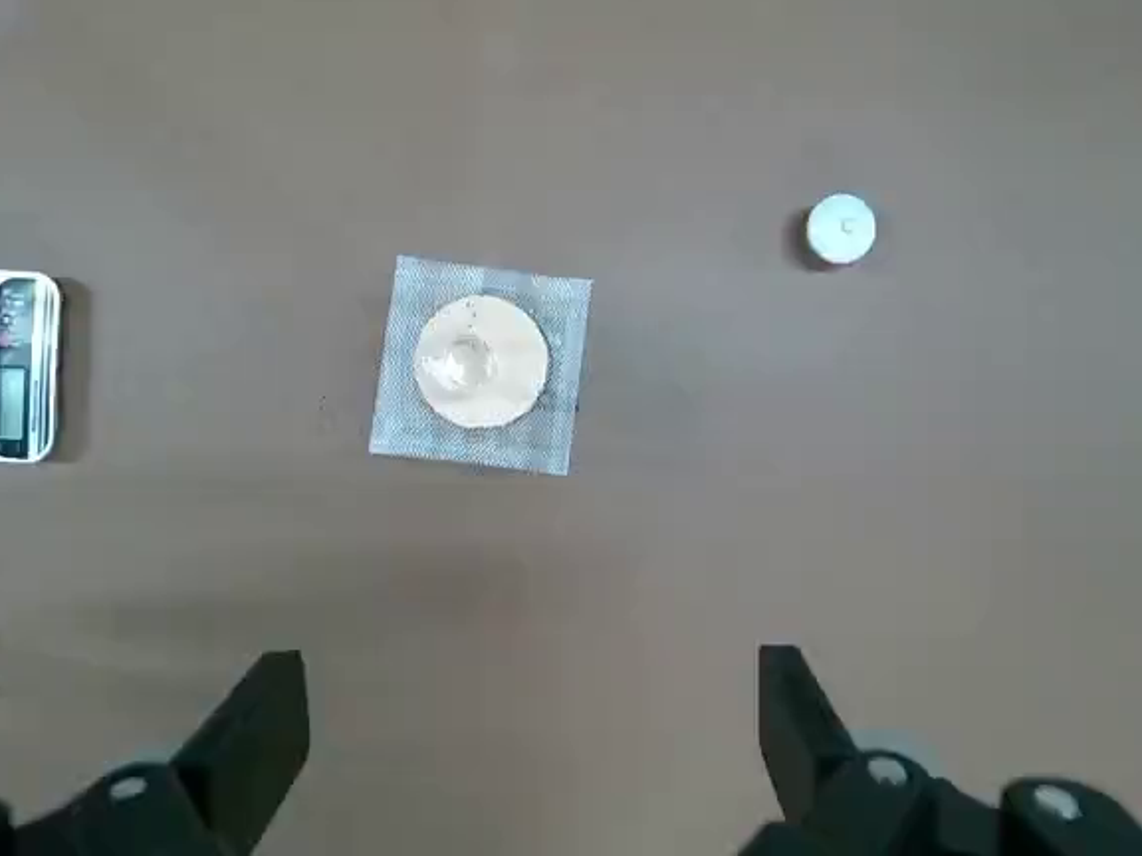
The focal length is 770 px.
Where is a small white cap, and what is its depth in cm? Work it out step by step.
Position in the image: (841, 222)
Edge pixels: (841, 195), (841, 264)
Size in pixels = 264 - 195 = 69 px
Real size ~ 5.3 cm
Depth = focal length * real size / size in pixels = 770 * 5.3 / 69 = 59.1 cm
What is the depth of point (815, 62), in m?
0.618
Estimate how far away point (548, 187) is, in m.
0.618
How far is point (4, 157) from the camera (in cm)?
61.5
